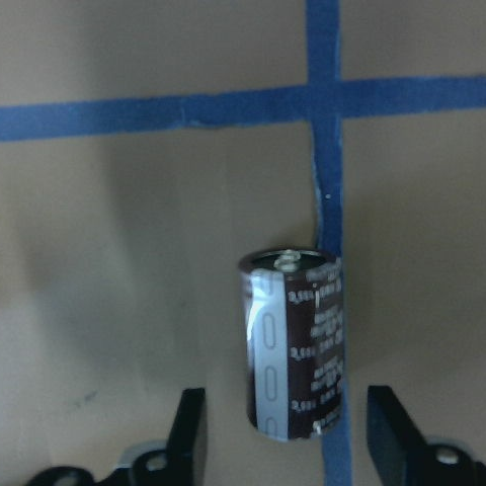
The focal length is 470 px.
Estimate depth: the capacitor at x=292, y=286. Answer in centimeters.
Close to 12.3 cm.
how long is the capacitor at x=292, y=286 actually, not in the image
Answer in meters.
It comes to about 0.054 m.
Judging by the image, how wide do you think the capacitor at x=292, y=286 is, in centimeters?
About 2.8 cm.
